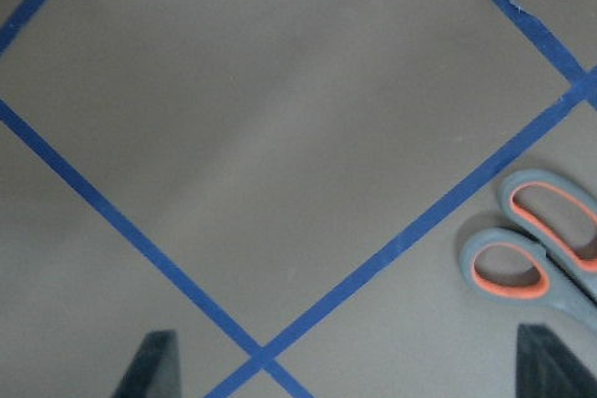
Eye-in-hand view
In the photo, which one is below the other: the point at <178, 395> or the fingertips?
The point at <178, 395>.
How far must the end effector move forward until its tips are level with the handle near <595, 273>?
141 millimeters.
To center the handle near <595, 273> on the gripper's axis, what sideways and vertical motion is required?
Right 141 millimeters and down 29 millimeters.
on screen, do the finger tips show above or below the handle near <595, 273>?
Below.
